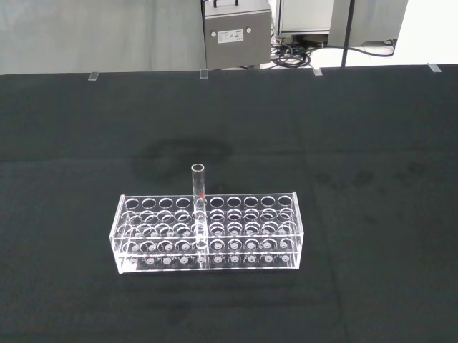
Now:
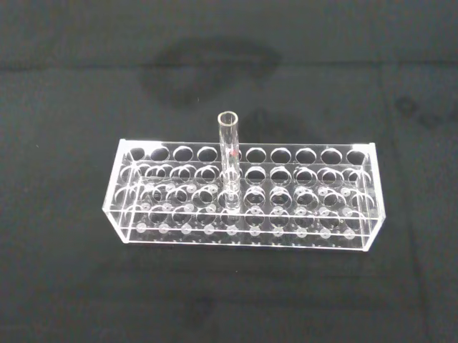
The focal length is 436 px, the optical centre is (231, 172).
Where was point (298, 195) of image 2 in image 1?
[247, 227]
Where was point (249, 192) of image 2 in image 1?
[213, 227]
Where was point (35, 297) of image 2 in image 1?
[51, 312]
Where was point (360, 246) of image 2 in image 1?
[293, 264]
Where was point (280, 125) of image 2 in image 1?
[234, 192]
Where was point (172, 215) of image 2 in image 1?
[157, 248]
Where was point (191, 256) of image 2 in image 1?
[171, 278]
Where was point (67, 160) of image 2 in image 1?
[74, 220]
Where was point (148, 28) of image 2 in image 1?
[135, 133]
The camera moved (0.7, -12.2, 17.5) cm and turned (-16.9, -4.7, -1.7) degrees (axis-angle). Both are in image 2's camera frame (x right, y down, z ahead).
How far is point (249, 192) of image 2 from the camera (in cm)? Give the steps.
Match in image 1: (213, 227)
Lens distortion: small
Without the rotation = (213, 227) rotated by (16.9, 4.7, 1.7) degrees = (249, 97)
Parallax in y = 97 - 192 = -95 px
Pixels from centre = 97 - 172 = -75 px
Depth = (focal length · move down - pixels from centre · move ahead) / parallax = (436 · (-12.2) - (-75) · 17.5) / (-95) = (-5319.2 - (-1312.5)) / (-95) = -4006.7 / (-95) = 42.2 cm
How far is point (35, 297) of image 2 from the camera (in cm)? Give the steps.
Match in image 1: (51, 312)
Lens distortion: small
Without the rotation = (51, 312) rotated by (16.9, 4.7, 1.7) degrees = (97, 172)
Parallax in y = 172 - 297 = -125 px
Pixels from centre = 172 - 172 = 0 px
Depth = (focal length · move down - pixels from centre · move ahead) / parallax = (436 · (-12.2) - 0 · 17.5) / (-125) = (-5319.2 - 0) / (-125) = -5319.2 / (-125) = 42.6 cm
